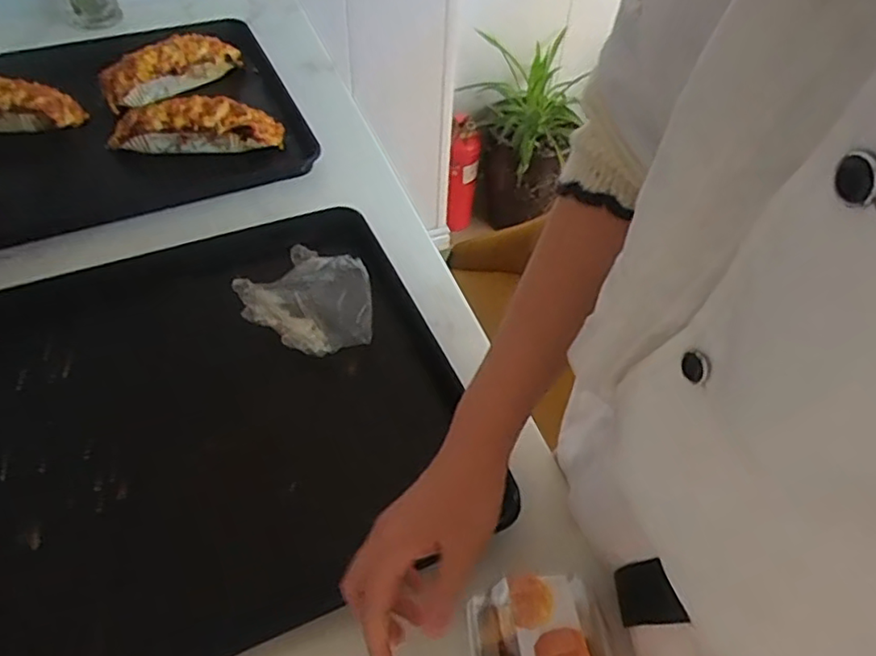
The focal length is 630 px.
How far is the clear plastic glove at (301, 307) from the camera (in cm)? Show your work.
Endpoints: (232, 288), (371, 288)
Physical size: about 13.5 cm
Apparent size = 371 - 232 = 139 px
Distance = focal length * physical size / apparent size = 630 * 13.5 / 139 = 61.2 cm
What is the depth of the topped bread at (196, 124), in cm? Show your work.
Endpoints: (114, 129), (285, 128)
Physical size: about 21.7 cm
Apparent size = sqrt((285 - 114)^2 + (129 - 128)^2) = 171 px
Distance = focal length * physical size / apparent size = 630 * 21.7 / 171 = 79.9 cm
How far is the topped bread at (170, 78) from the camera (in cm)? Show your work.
Endpoints: (104, 96), (235, 46)
Physical size: about 20.1 cm
Apparent size = sqrt((235 - 104)^2 + (96 - 46)^2) = 140 px
Distance = focal length * physical size / apparent size = 630 * 20.1 / 140 = 90.5 cm
